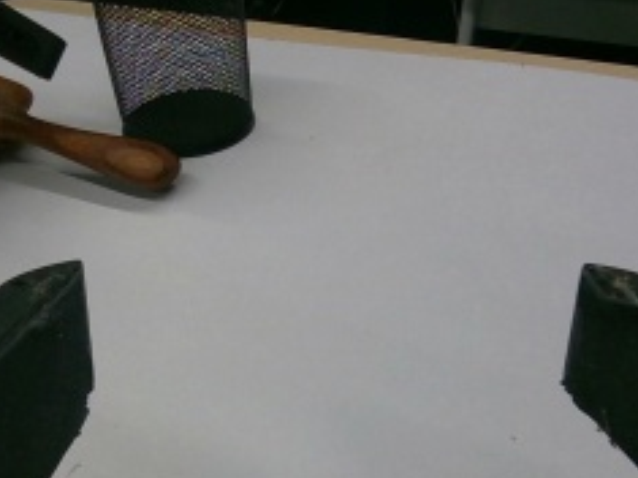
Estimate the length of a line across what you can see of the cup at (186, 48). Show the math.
Physical span: about 7.5 cm
Endpoints: (106, 54), (244, 44)
Span in pixels = sqrt((244 - 106)^2 + (54 - 44)^2) = 138 px
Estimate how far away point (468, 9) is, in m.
1.580
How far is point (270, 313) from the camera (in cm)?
24.0
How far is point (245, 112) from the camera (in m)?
0.350
